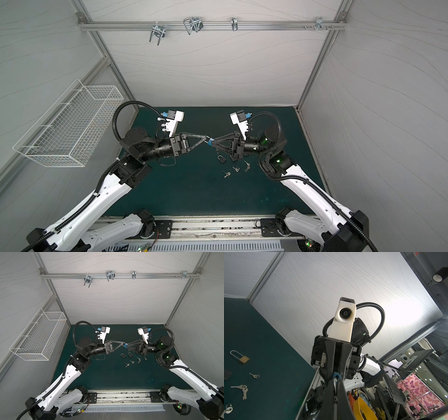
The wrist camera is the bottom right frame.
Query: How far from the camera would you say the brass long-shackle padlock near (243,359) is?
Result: Approx. 411 millimeters
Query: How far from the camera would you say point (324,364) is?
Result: Approx. 184 millimeters
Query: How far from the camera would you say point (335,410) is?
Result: Approx. 67 millimeters
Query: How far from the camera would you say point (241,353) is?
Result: Approx. 428 millimeters
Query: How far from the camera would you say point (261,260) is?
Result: Approx. 548 millimeters
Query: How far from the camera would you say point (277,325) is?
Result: Approx. 746 millimeters
